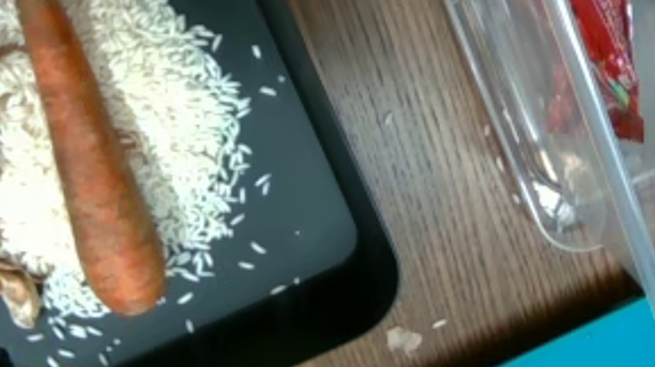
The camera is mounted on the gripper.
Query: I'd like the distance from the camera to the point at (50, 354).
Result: Roughly 303 mm.
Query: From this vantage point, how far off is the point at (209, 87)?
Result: Around 273 mm.
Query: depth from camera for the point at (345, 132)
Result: About 287 mm.
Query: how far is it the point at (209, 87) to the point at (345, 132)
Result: Best guess: 55 mm.
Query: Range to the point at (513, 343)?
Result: Its depth is about 326 mm.
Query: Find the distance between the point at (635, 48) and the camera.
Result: Its depth is about 284 mm.
